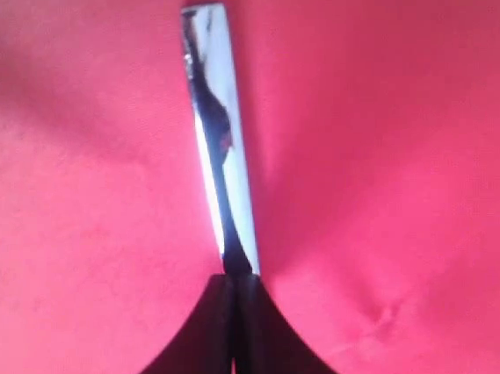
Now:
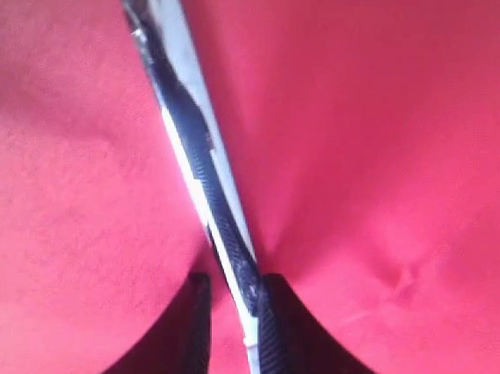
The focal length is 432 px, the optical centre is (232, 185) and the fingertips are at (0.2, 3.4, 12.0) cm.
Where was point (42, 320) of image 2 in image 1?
[53, 330]
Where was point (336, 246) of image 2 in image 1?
[327, 276]
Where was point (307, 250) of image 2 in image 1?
[300, 277]
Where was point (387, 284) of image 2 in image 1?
[369, 319]
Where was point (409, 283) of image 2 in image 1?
[389, 319]
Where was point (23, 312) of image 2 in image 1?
[38, 323]
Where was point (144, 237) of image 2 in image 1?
[160, 257]
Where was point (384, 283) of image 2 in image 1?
[366, 317]
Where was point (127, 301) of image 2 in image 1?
[135, 317]
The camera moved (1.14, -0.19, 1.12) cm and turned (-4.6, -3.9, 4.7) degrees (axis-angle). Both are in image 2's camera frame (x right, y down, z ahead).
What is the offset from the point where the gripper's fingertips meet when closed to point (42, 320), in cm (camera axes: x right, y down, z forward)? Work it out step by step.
Match in image 1: (53, 330)
Lens distortion: small
Corrected for the turn = (53, 330) rotated by (4.6, 3.9, -4.7) degrees = (101, 302)
Parallax in x = 101 - 42 = 59 px
Pixels from centre = 101 - 232 = -131 px
Depth = (focal length · move right - pixels from centre · move ahead) / parallax = (432 · 1.14 - (-131) · 1.12) / 59 = (492.48 - (-146.72)) / 59 = 639.2 / 59 = 10.8 cm
Right of the camera = (x - centre x) · depth / focal length = (42 - 232) · 10.8 / 432 = -4.8 cm
Down from the camera = (y - centre y) · depth / focal length = (320 - 185) · 10.8 / 432 = 3.4 cm
Offset = (right, down, depth) - fingertips = (-4.8, 3.4, 10.8) - (0.2, 3.4, 12.0) = (-5.0, 0.0, -1.2) cm
Would the fingertips close on that exact spot? maybe
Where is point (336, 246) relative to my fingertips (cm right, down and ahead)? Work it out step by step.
Match in image 1: (327, 276)
Lens distortion: small
Corrected for the turn = (327, 276) rotated by (4.6, 3.9, -4.7) degrees = (363, 232)
Parallax in x = 363 - 336 = 27 px
Pixels from centre = 363 - 232 = 131 px
Depth = (focal length · move right - pixels from centre · move ahead) / parallax = (432 · 1.14 - 131 · 1.12) / 27 = (492.48 - 146.72) / 27 = 345.76 / 27 = 12.8 cm
Right of the camera = (x - centre x) · depth / focal length = (336 - 232) · 12.8 / 432 = 3.1 cm
Down from the camera = (y - centre y) · depth / focal length = (246 - 185) · 12.8 / 432 = 1.8 cm
Offset = (right, down, depth) - fingertips = (3.1, 1.8, 12.8) - (0.2, 3.4, 12.0) = (2.9, -1.6, 0.8) cm
Would the fingertips close on that exact spot? maybe
